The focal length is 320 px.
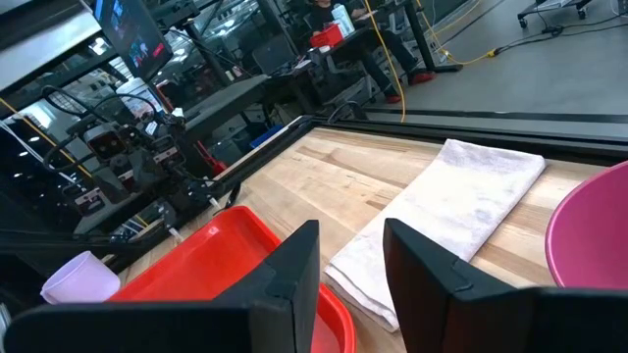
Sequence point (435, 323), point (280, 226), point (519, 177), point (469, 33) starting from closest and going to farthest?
point (435, 323) < point (519, 177) < point (280, 226) < point (469, 33)

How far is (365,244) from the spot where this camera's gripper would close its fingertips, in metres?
0.245

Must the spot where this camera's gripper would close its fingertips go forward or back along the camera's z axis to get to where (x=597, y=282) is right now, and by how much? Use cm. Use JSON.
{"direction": "forward", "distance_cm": 7.7}

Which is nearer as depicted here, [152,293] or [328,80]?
[152,293]

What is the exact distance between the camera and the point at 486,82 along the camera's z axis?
2.657 m

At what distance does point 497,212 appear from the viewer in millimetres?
296

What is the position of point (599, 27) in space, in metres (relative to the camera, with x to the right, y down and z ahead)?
(2.169, -1.166, 2.453)

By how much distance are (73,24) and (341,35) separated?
97.80 inches

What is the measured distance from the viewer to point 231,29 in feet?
11.030

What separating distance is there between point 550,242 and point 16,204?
3698mm

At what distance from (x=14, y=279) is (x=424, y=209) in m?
0.837

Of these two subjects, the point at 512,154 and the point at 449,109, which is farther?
the point at 449,109

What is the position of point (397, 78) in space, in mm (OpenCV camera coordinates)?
(824, -1046, 3360)

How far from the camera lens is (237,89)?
4.152 ft

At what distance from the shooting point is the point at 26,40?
2780 mm

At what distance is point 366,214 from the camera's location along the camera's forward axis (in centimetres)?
40.7

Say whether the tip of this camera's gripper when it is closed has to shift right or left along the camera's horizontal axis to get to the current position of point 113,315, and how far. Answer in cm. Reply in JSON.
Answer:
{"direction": "left", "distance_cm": 3.3}

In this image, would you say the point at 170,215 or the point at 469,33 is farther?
the point at 469,33

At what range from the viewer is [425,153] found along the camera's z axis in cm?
45.5

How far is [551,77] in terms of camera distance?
7.250 feet

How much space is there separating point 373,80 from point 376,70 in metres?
0.436

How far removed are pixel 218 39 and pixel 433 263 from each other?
372.3 centimetres

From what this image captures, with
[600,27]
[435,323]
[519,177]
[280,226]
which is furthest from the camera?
[600,27]

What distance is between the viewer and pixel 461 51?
347.5cm

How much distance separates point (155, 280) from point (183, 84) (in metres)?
3.113

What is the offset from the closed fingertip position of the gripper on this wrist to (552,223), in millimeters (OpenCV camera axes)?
(127, 8, 77)

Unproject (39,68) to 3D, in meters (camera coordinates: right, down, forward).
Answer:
(-2.555, -0.999, 2.866)
